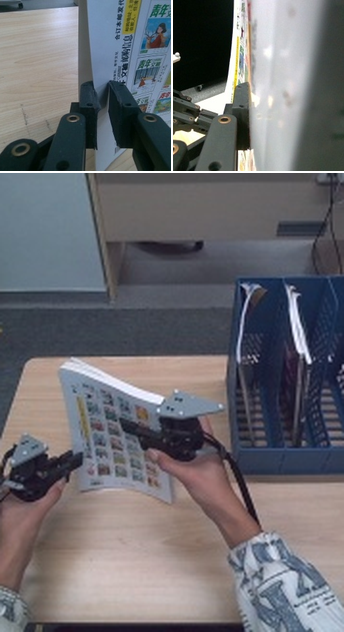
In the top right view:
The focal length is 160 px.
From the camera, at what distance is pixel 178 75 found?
121.3 cm

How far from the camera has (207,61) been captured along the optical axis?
1315mm

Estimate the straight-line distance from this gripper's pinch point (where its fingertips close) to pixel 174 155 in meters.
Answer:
0.067

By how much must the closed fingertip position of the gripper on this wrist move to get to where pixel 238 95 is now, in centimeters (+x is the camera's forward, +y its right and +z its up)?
(-0.7, -1.5, 0.0)

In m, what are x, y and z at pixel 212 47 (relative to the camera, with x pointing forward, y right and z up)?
(1.277, -0.387, 0.321)

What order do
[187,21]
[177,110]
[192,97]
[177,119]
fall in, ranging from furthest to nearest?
[192,97]
[187,21]
[177,110]
[177,119]

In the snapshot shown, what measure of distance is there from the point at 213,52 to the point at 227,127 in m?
1.321

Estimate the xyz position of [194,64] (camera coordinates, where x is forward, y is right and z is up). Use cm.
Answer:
(125.0, -53.5, 17.5)

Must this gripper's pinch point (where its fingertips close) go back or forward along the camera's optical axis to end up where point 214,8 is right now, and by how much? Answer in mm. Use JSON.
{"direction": "forward", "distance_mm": 1010}

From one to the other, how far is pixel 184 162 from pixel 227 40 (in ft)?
4.454

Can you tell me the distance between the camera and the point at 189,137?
309 millimetres

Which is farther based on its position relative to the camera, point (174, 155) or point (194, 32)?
point (194, 32)

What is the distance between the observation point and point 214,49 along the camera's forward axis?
1.299 m

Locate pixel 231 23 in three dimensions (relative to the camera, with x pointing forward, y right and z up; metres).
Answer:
(1.271, -0.229, 0.518)

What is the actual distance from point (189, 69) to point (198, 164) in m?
1.323

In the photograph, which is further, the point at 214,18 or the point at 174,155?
the point at 214,18

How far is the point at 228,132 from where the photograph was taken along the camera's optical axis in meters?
0.073

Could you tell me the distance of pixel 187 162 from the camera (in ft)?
0.214

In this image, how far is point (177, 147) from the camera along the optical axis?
0.063 m

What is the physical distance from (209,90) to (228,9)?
790 mm

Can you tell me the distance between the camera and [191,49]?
3.845ft

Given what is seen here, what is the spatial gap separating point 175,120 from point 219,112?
186mm

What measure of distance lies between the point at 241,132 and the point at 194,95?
1.550 meters

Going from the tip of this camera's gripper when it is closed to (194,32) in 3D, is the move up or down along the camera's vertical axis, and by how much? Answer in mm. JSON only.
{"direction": "up", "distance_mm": 402}

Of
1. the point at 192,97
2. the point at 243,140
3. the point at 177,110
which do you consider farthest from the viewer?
the point at 192,97

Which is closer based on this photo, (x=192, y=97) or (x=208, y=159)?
(x=208, y=159)

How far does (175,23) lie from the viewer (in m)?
1.006
